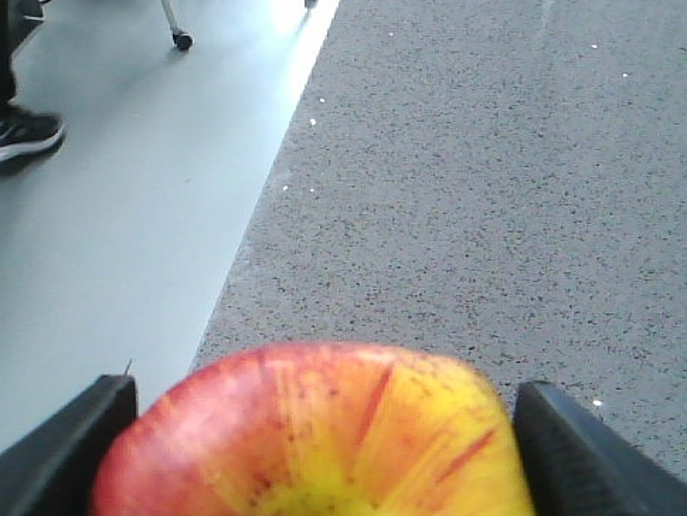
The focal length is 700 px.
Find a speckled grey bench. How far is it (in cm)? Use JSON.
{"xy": [558, 150], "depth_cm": 61.0}
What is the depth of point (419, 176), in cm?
59.0
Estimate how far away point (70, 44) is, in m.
2.213
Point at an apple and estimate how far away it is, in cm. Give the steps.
Location: (325, 503)
Opposite edges: (97, 479), (524, 479)
Size in pixels = 524 - 97 = 427 px
True size ≈ 5.8 cm
Depth = focal length × true size / size in pixels = 700 × 5.8 / 427 = 9.5 cm
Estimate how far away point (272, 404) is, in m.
0.095
